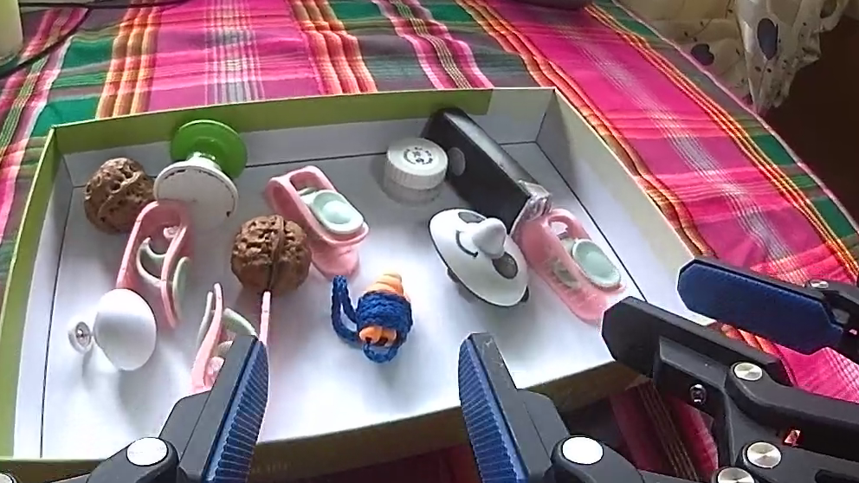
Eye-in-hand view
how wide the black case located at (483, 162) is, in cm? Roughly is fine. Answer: Looks like 3 cm.
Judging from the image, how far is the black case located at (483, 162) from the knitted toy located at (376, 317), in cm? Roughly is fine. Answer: 9 cm
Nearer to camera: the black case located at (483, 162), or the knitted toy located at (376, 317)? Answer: The knitted toy is the nearer one.
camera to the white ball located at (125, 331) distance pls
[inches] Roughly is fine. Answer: That's 6 in.
